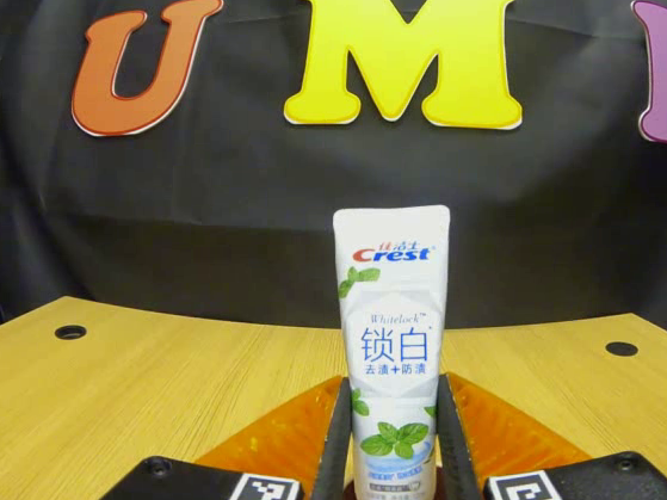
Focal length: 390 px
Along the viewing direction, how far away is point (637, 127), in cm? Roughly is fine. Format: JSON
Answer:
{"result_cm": 43}
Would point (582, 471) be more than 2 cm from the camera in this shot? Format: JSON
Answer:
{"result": true}
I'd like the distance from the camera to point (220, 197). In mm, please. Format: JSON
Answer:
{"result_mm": 543}
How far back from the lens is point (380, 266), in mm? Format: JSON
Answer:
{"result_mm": 122}
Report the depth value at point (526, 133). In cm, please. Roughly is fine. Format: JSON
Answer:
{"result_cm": 47}
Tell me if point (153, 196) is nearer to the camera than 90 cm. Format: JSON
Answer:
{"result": true}
